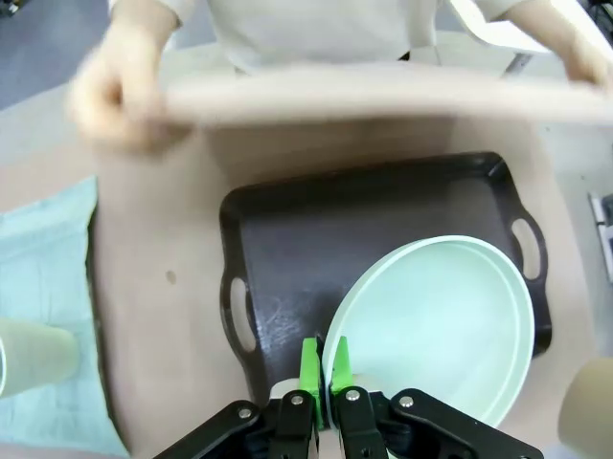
Where in the image do you see the mint bowl, and how far from the camera (in cm)?
(441, 325), 16 cm
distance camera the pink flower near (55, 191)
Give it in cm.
I can't answer that: there isn't a pink flower in the photo.
Can the camera see the tray right now? Answer yes or no.
yes
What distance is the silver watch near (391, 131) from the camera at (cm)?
I don't see a silver watch.
